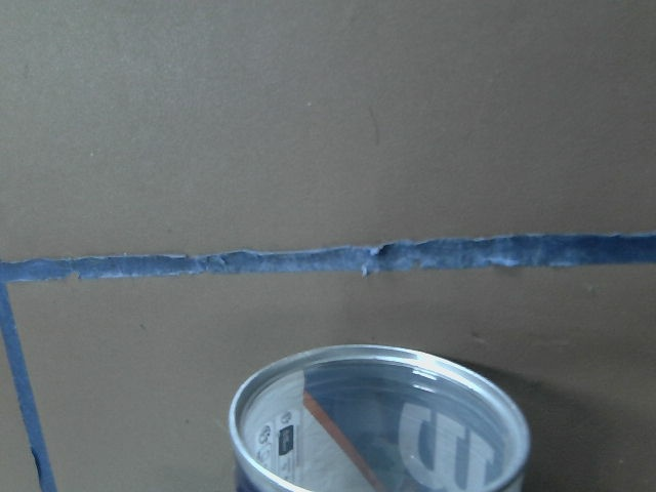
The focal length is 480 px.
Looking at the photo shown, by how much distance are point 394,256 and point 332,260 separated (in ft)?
0.07

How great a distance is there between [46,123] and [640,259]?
212 millimetres

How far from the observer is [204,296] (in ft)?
0.59

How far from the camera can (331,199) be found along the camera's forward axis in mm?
158

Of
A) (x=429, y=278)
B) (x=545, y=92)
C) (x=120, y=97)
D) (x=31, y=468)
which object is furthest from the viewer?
(x=31, y=468)

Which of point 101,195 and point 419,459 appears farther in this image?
point 101,195

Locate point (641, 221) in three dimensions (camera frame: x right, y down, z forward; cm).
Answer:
(8.8, -0.8, 13.3)

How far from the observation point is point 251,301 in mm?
175

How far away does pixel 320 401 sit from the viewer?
16.3 cm

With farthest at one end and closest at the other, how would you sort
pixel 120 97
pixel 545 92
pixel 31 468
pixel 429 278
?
pixel 31 468 > pixel 120 97 > pixel 429 278 > pixel 545 92

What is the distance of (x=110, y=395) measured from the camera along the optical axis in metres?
0.20

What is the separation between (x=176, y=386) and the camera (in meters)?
0.19

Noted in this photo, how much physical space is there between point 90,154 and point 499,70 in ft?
0.49

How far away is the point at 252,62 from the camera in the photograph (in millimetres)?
157

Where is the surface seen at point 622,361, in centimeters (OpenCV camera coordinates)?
(8.8, 3.4, 14.2)

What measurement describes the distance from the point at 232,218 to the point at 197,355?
0.189 feet

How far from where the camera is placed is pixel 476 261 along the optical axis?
0.15 m

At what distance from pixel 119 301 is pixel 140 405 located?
1.80 inches

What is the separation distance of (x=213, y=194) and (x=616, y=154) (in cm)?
12.7

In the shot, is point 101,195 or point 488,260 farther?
point 101,195

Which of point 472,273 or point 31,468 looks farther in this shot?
point 31,468

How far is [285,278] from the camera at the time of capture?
0.17 metres

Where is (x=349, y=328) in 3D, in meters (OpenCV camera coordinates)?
(0.007, 0.028, 0.166)
